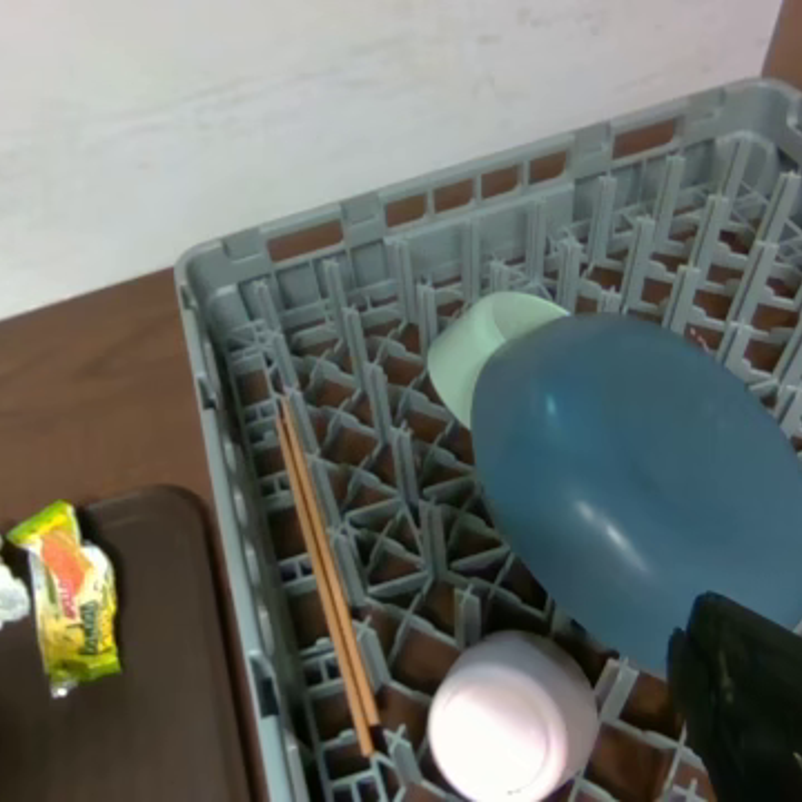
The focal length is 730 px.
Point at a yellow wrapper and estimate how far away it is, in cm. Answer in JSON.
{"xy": [72, 569], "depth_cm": 48.6}
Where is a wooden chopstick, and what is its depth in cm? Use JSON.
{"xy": [308, 515], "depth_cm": 46.8}
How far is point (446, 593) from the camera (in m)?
0.433
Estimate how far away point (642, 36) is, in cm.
63.3
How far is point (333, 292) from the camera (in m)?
0.582
